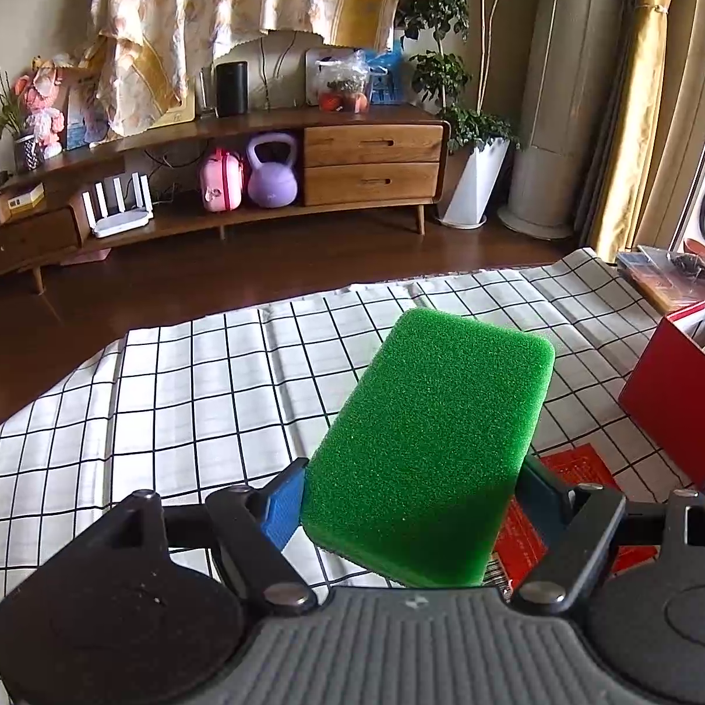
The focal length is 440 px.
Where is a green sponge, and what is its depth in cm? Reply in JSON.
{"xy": [411, 476], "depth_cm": 13.4}
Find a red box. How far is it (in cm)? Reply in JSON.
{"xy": [676, 394], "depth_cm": 33.1}
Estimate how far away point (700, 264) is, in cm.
53.9
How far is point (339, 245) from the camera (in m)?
1.58
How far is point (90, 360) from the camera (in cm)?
39.0
